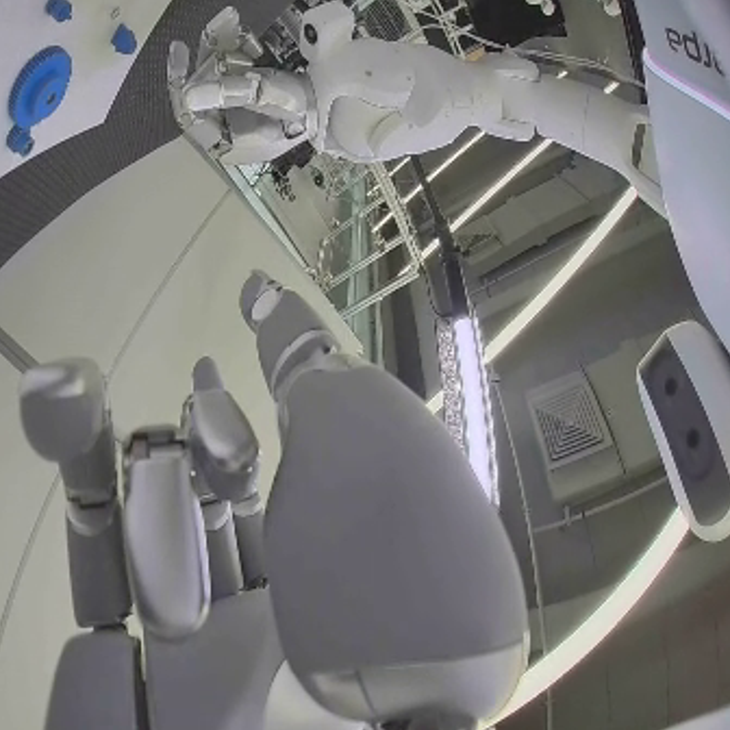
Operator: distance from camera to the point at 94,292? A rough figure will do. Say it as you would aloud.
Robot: Seventy-five centimetres
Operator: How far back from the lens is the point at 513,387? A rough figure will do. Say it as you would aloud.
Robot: Two hundred forty-eight centimetres
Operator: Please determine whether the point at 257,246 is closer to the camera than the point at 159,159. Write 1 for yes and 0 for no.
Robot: 0
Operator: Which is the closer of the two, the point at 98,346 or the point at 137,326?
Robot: The point at 98,346
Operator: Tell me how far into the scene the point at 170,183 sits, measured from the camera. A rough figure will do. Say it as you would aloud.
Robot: Ninety-five centimetres
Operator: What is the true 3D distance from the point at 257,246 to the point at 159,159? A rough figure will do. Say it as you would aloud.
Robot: Fifty-three centimetres
